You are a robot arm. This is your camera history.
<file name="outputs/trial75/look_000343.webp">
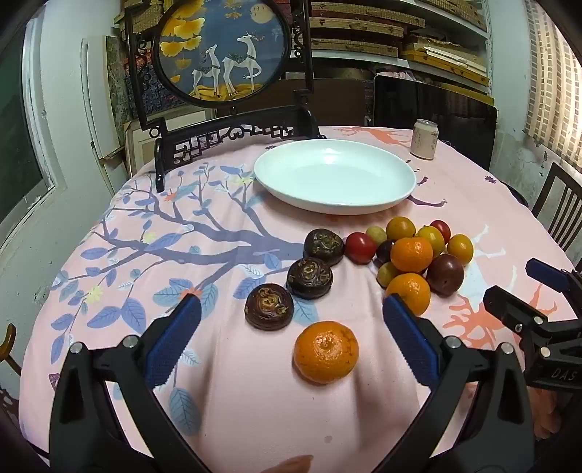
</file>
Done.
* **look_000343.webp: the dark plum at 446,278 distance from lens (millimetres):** 169
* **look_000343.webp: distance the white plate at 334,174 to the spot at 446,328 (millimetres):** 291
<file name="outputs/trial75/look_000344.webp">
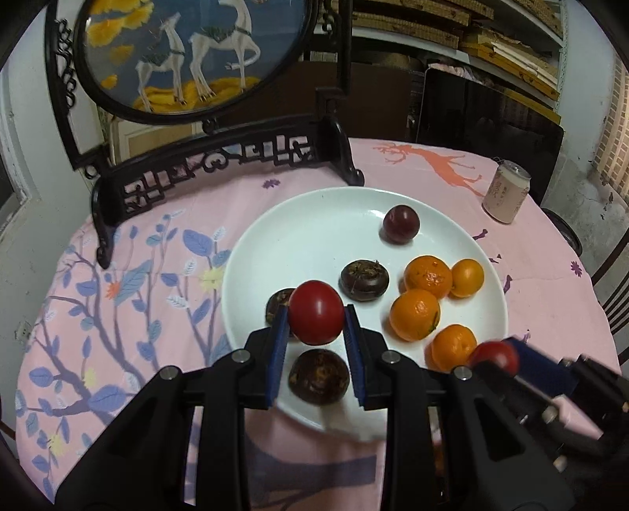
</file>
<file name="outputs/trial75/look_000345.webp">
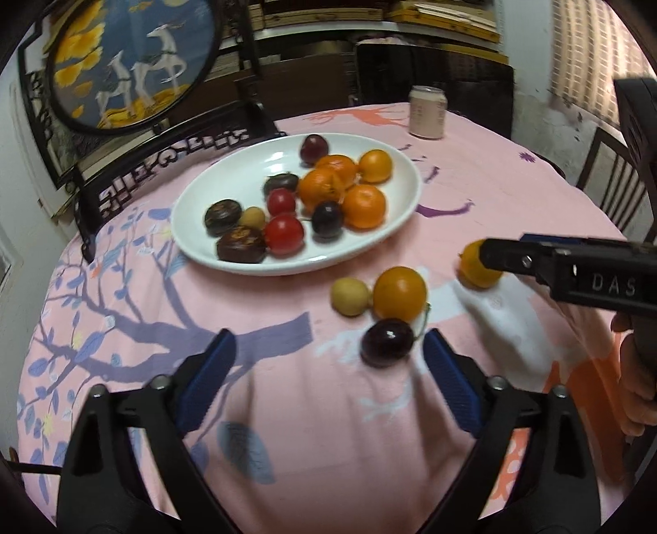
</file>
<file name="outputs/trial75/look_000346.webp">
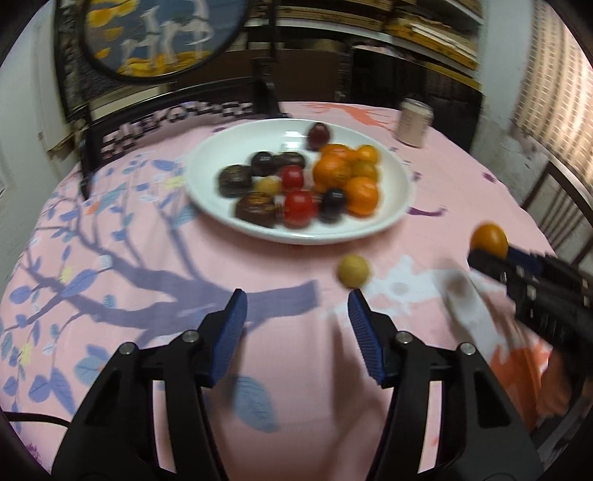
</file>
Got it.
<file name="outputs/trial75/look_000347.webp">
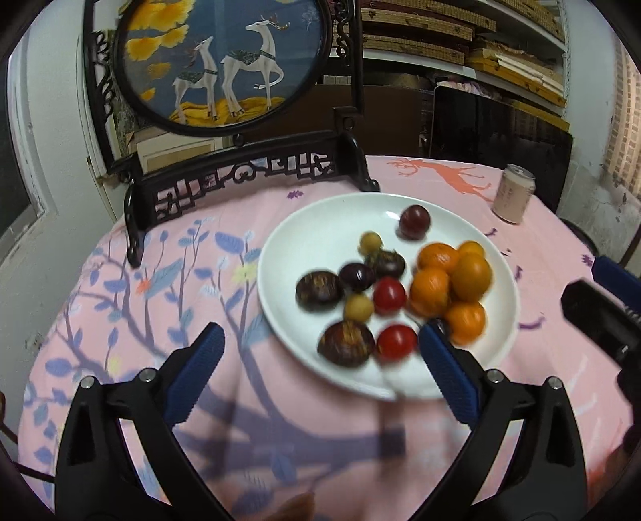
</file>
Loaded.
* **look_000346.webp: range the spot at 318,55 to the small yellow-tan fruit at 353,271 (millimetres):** 1115
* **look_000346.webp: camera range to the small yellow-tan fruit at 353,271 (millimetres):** 159
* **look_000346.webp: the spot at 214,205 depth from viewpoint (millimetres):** 200
